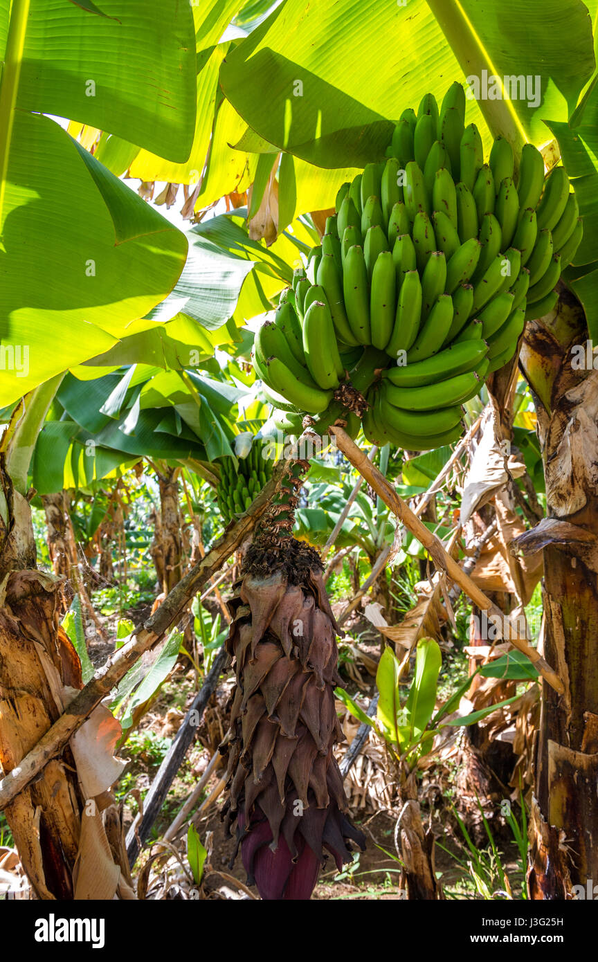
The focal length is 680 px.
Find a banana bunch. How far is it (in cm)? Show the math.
Location: (424, 276)
Endpoints: (318, 412), (525, 146)
Apparent span = sqrt((525 - 318)^2 + (412 - 146)^2) = 337 px
Physical span ≈ 51.9 cm
Distance from the camera = focal length * physical span / apparent span = 680 * 51.9 / 337 = 104.7 cm
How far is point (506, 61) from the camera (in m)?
1.200
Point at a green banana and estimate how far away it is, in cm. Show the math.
Location: (439, 365)
Endpoints: (383, 379), (486, 349)
Apparent span = sqrt((486 - 383)^2 + (379 - 349)^2) = 107 px
Physical span ≈ 15.8 cm
Distance from the camera = focal length * physical span / apparent span = 680 * 15.8 / 107 = 100.4 cm
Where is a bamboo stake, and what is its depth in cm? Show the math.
Location: (439, 552)
Endpoints: (331, 427), (561, 693)
Apparent span = sqrt((561 - 331)^2 + (693 - 427)^2) = 352 px
Physical span ≈ 61.3 cm
Distance from the camera = focal length * physical span / apparent span = 680 * 61.3 / 352 = 118.4 cm
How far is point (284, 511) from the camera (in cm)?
99.2
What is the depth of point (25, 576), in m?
1.354
